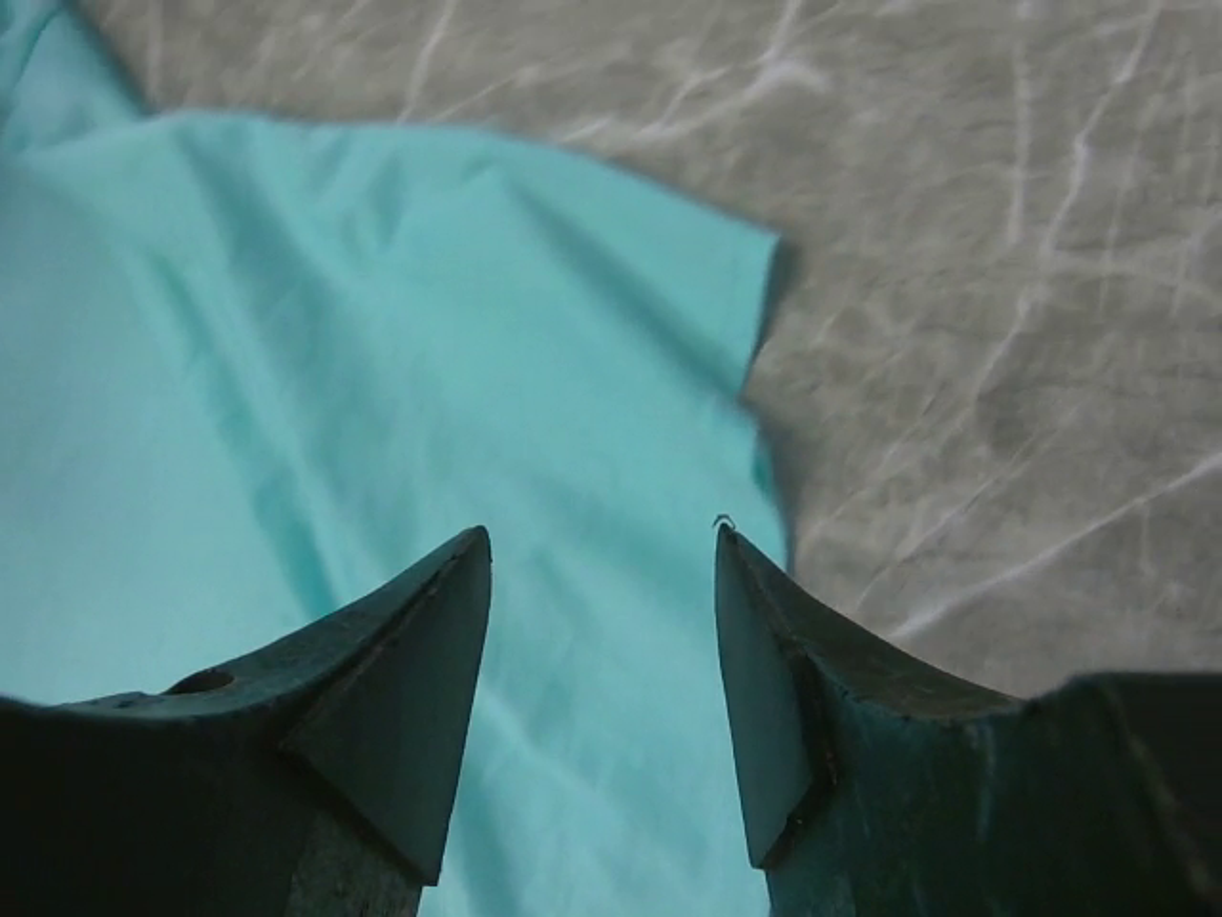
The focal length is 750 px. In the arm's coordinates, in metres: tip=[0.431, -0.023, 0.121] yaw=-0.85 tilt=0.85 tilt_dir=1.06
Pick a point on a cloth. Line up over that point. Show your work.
Cloth: at (302, 352)
Going straight down, the gripper lands at: (729, 482)
Offset right in the picture ≈ -0.177 m
Offset up in the picture ≈ 0.046 m
Picture right, in the arm's axes = (cos(yaw), sin(yaw)) = (cos(-0.85), sin(-0.85)) = (0.660, -0.751)
Picture up, in the arm's axes = (-sin(yaw), cos(yaw)) = (0.751, 0.660)
Move = offset right * picture right + offset up * picture up = -0.177 * (0.660, -0.751) + 0.046 * (0.751, 0.660) = (-0.082, 0.163) m
Goal = tip + move = (0.431, -0.023) + (-0.082, 0.163) = (0.349, 0.140) m
Distance to move = sqrt((-0.082)^2 + 0.163^2) = 0.182 m
Already lined up (within 0.02 m)? 0.182 >= 0.02, so no
